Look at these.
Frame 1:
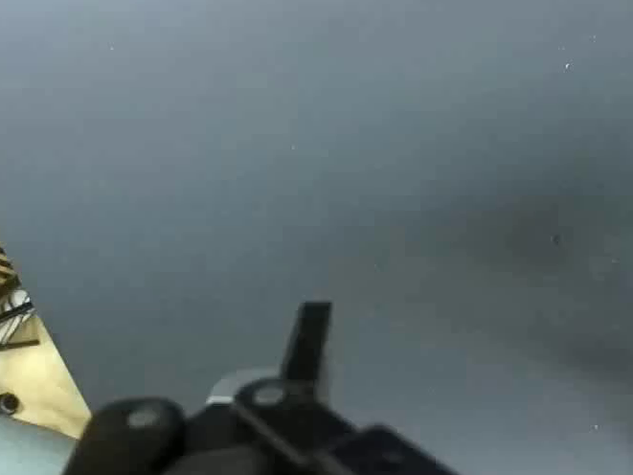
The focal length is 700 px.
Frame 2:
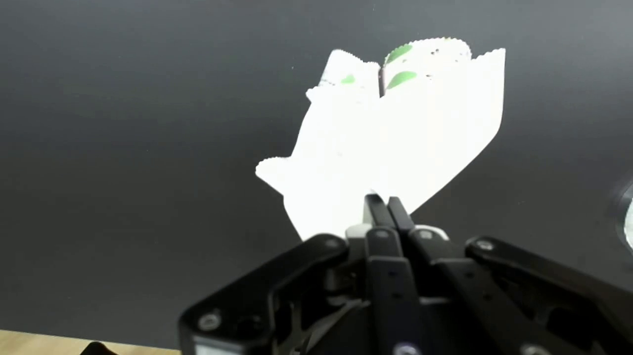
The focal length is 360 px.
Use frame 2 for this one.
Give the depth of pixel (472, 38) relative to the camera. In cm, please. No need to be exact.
Around 49 centimetres.

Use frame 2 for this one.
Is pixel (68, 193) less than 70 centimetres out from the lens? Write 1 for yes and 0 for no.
1

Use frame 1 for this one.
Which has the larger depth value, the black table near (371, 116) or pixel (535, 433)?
I think pixel (535, 433).

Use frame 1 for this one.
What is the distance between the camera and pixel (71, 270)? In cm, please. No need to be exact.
Its depth is about 74 centimetres.

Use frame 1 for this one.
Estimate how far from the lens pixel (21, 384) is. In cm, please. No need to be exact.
The camera is 224 centimetres from pixel (21, 384).

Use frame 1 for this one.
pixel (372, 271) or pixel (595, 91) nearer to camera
I'd say pixel (595, 91).

